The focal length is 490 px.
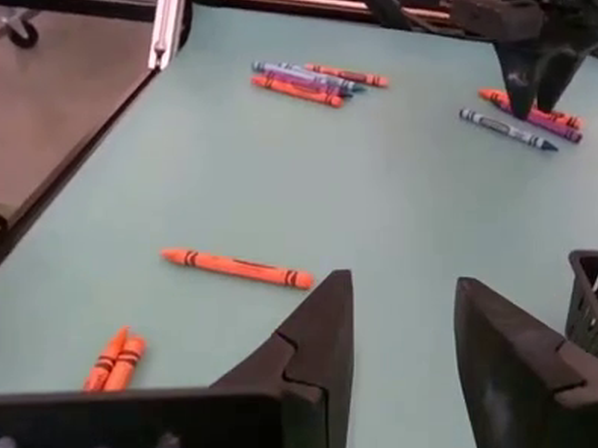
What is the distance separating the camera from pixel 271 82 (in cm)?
45.6

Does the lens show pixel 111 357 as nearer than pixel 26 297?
Yes

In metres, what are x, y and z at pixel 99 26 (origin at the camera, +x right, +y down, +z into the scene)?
(-0.963, -0.965, 2.496)

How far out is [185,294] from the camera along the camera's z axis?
11.14 inches

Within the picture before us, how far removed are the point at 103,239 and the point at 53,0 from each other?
15.92 inches

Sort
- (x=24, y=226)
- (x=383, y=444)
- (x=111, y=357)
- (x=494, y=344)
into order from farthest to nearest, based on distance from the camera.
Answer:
(x=24, y=226)
(x=111, y=357)
(x=383, y=444)
(x=494, y=344)

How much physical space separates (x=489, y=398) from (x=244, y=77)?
433mm

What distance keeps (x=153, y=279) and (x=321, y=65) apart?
0.298 m

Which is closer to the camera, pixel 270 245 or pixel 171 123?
pixel 270 245

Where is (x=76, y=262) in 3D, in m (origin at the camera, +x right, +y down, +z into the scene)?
(-0.126, 0.022, 0.299)

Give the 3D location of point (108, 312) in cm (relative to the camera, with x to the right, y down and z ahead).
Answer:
(-9.9, 4.6, 27.3)

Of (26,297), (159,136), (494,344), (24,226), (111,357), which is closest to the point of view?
(494,344)

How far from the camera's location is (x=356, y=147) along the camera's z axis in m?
0.391

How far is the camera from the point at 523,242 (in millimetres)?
312

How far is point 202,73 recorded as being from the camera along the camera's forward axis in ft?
1.556

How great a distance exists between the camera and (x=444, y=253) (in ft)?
1.003

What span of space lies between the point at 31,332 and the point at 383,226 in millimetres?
206

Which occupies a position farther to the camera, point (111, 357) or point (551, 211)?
point (551, 211)

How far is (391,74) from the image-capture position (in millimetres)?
487

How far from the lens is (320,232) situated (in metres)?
0.319

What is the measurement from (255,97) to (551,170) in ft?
0.861

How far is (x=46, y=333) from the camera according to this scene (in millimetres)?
262
